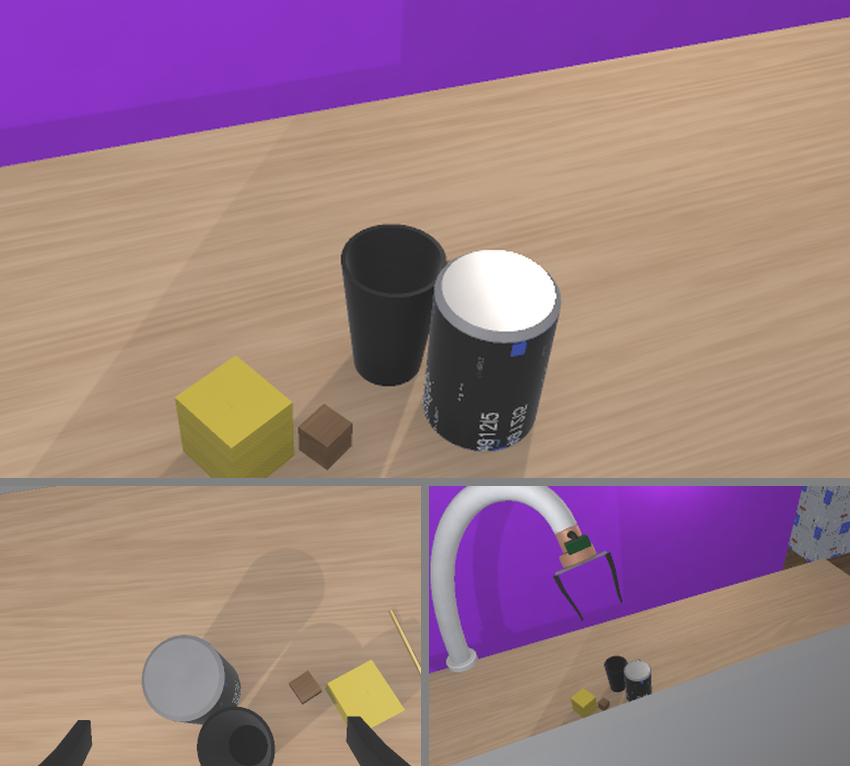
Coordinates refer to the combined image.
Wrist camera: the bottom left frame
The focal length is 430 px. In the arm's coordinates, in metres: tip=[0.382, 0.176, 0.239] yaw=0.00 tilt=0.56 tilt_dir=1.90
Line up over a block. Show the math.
Block: at (305, 687)
Going straight down, the gripper lands at: (267, 734)
Gap right in the picture ≈ 0.037 m
Gap up in the picture ≈ 0.043 m
Picture right, in the arm's axes = (cos(yaw), sin(yaw)) = (cos(0.00), sin(0.00)) = (1.000, 0.000)
Picture up, in the arm's axes = (-sin(yaw), cos(yaw)) = (0.000, 1.000)
Move = gap right × picture right + gap up × picture up = 0.037 × (1.000, 0.000) + 0.043 × (0.000, 1.000) = (0.037, 0.043) m
Target = tip + move = (0.382, 0.176) + (0.037, 0.043) = (0.419, 0.219) m
Distance to move = √(0.037² + 0.043²) = 0.057 m
Already lined up (within 0.02 m)? 0.057 ≥ 0.02, so no
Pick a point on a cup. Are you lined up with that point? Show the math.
Cup: at (235, 747)
Going straight down, the gripper lands at: (267, 734)
Gap right in the picture ≈ -0.037 m
Gap up in the picture ≈ -0.012 m
Picture right, in the arm's axes = (cos(yaw), sin(yaw)) = (cos(0.00), sin(0.00)) = (1.000, 0.000)
Picture up, in the arm's axes = (-sin(yaw), cos(yaw)) = (0.000, 1.000)
Move = gap right × picture right + gap up × picture up = -0.037 × (1.000, 0.000) + (-0.012) × (0.000, 1.000) = (-0.037, -0.012) m
Target = tip + move = (0.382, 0.176) + (-0.037, -0.012) = (0.345, 0.164) m
Distance to move = √((-0.037)² + (-0.012)²) = 0.039 m
Lined up (within 0.02 m)? 0.039 ≥ 0.02, so no
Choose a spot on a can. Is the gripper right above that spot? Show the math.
Can: at (188, 680)
Going straight down, the gripper lands at: (267, 734)
Gap right in the picture ≈ -0.060 m
Gap up in the picture ≈ 0.044 m
Picture right, in the arm's axes = (cos(yaw), sin(yaw)) = (cos(0.00), sin(0.00)) = (1.000, 0.000)
Picture up, in the arm's axes = (-sin(yaw), cos(yaw)) = (0.000, 1.000)
Move = gap right × picture right + gap up × picture up = -0.060 × (1.000, 0.000) + 0.044 × (0.000, 1.000) = (-0.060, 0.044) m
Target = tip + move = (0.382, 0.176) + (-0.060, 0.044) = (0.322, 0.220) m
Distance to move = √((-0.060)² + 0.044²) = 0.074 m
Lined up (within 0.02 m)? 0.074 ≥ 0.02, so no
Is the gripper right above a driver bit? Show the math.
Driver bit: at (408, 648)
Going straight down, the gripper lands at: (267, 734)
Gap right in the picture ≈ 0.142 m
Gap up in the picture ≈ 0.080 m
Picture right, in the arm's axes = (cos(yaw), sin(yaw)) = (cos(0.00), sin(0.00)) = (1.000, 0.000)
Picture up, in the arm's axes = (-sin(yaw), cos(yaw)) = (0.000, 1.000)
Move = gap right × picture right + gap up × picture up = 0.142 × (1.000, 0.000) + 0.080 × (0.000, 1.000) = (0.142, 0.080) m
Target = tip + move = (0.382, 0.176) + (0.142, 0.080) = (0.524, 0.256) m
Distance to move = √(0.142² + 0.080²) = 0.163 m
Lined up (within 0.02 m)? 0.163 ≥ 0.02, so no
